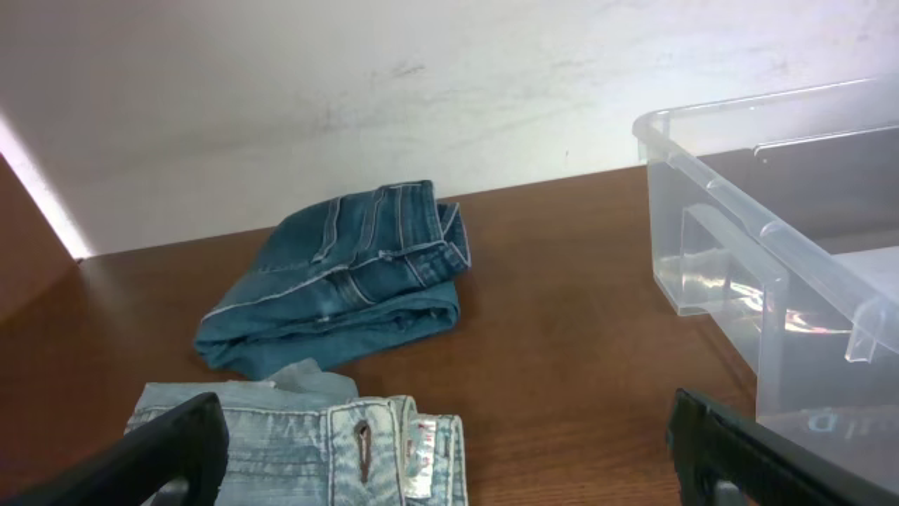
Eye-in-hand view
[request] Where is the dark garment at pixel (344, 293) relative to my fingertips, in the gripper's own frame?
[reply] 8.5 cm to the left, 11.7 cm down and 24.4 cm forward
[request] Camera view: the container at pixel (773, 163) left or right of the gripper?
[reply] right
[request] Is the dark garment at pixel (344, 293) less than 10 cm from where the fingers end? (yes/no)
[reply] no
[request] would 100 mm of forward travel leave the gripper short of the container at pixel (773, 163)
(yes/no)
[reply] yes
